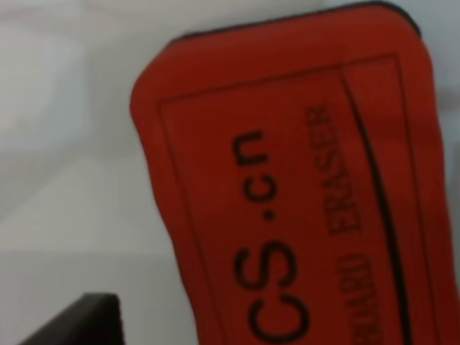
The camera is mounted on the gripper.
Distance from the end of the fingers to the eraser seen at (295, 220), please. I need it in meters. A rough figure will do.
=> 0.02 metres
